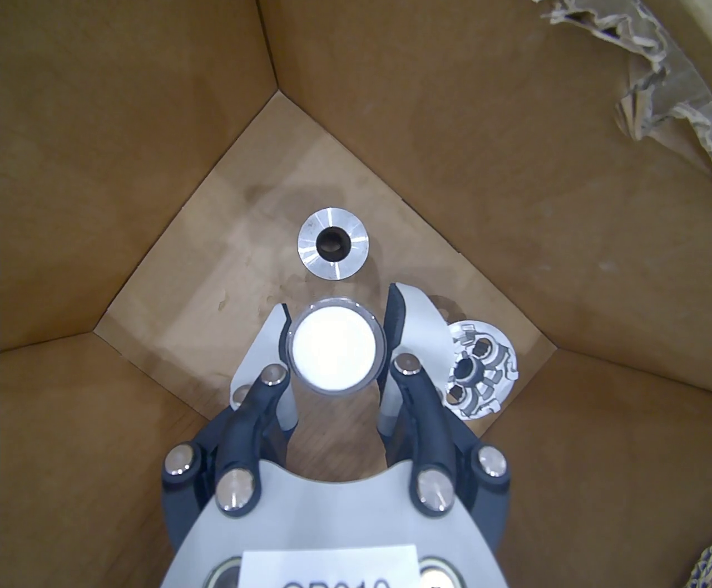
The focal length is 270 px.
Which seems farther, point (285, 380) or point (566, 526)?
point (566, 526)

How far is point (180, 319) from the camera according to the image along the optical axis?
19.3cm

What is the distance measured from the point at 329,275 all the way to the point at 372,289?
5.9 cm

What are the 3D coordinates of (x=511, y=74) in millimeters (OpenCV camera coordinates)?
(45, -61, 66)

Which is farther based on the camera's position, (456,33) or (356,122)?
(356,122)

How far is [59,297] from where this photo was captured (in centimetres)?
13.8

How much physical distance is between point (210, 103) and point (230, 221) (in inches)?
2.90

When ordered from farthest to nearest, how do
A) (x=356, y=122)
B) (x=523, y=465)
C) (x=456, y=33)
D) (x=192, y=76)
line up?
(x=523, y=465) → (x=356, y=122) → (x=192, y=76) → (x=456, y=33)

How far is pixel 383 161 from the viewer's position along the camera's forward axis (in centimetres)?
16.2

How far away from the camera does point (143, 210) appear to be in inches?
5.97

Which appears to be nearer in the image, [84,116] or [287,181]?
[84,116]

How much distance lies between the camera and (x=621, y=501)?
0.122 meters

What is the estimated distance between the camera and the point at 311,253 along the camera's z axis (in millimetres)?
145

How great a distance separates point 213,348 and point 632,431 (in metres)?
0.270

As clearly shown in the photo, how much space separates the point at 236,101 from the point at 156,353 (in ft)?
0.588

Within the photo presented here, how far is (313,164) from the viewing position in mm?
187

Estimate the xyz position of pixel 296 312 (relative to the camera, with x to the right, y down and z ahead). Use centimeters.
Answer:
(-3.7, 1.3, 19.7)

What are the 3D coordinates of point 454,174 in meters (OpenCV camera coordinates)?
(0.052, -0.059, 0.125)

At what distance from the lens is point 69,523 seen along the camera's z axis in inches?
3.90

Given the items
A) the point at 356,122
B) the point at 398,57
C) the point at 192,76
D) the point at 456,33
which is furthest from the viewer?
the point at 356,122

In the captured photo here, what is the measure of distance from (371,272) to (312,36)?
0.136 m

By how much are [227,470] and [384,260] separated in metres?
0.160

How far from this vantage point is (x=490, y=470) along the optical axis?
0.066 m
